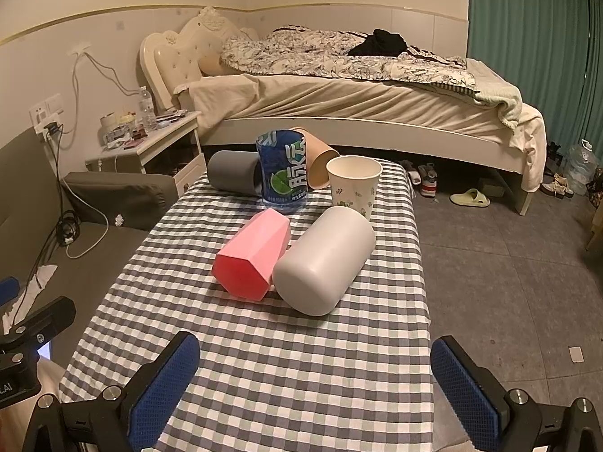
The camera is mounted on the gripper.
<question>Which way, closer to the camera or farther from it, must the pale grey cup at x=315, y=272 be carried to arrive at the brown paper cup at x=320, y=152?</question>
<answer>farther</answer>
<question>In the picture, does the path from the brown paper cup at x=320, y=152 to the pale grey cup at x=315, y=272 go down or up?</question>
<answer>down</answer>
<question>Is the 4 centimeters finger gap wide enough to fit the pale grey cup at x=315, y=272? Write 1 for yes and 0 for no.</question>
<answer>0</answer>
